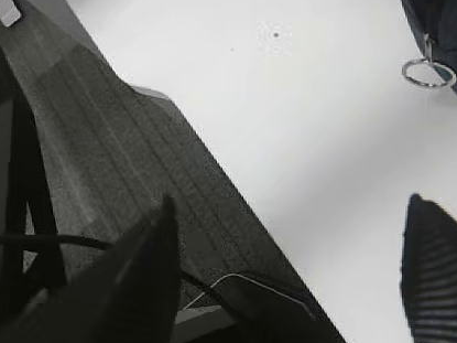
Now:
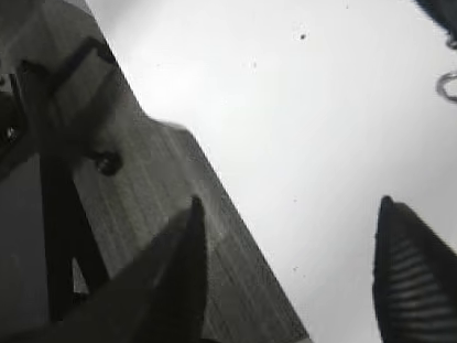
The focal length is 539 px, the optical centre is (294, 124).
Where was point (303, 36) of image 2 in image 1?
[276, 34]
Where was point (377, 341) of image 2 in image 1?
[332, 248]
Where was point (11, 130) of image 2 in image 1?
out of view
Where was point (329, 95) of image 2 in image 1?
[298, 78]
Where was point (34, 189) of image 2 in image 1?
[1, 133]
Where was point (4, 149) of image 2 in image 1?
out of view
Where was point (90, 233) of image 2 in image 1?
[45, 181]
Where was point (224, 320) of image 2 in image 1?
hidden
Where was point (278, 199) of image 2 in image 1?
[252, 152]
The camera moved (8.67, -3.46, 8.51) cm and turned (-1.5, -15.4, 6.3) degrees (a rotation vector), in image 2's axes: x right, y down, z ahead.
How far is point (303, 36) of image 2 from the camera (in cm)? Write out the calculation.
In image 1: (276, 34)
Lens distortion: small
Without the rotation = (276, 34) rotated by (1.5, 15.4, -6.3) degrees = (412, 11)
Parallax in x = 412 - 303 = 109 px
Pixels from centre = 412 - 294 = 118 px
Depth = (focal length · move right - pixels from centre · move ahead) / parallax = (539 · 8.67 - 118 · 8.51) / 109 = (4673.13 - 1004.18) / 109 = 3668.95 / 109 = 33.7 cm
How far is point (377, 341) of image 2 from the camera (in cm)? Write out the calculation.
In image 1: (332, 248)
Lens distortion: small
Without the rotation = (332, 248) rotated by (1.5, 15.4, -6.3) degrees = (497, 227)
Parallax in x = 497 - 377 = 120 px
Pixels from centre = 497 - 294 = 203 px
Depth = (focal length · move right - pixels from centre · move ahead) / parallax = (539 · 8.67 - 203 · 8.51) / 120 = (4673.13 - 1727.53) / 120 = 2945.6 / 120 = 24.5 cm
